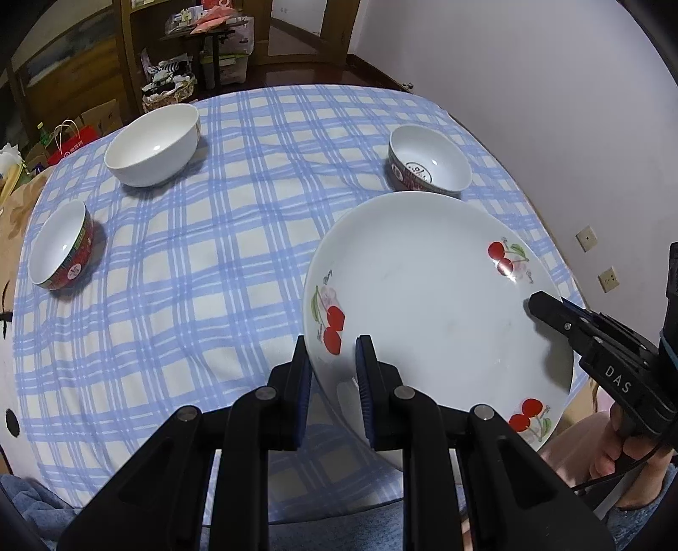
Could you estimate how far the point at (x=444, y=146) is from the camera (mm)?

Roughly 304 millimetres from the viewpoint.

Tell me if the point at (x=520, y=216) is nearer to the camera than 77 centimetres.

yes

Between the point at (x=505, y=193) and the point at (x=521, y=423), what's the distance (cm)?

Around 40.2 centimetres, point to point.

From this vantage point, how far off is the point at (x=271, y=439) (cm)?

It's 6.5 centimetres away.

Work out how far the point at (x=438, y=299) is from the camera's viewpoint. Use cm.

I'd say 16.6 centimetres.

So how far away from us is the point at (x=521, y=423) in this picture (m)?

Close to 0.120 metres.

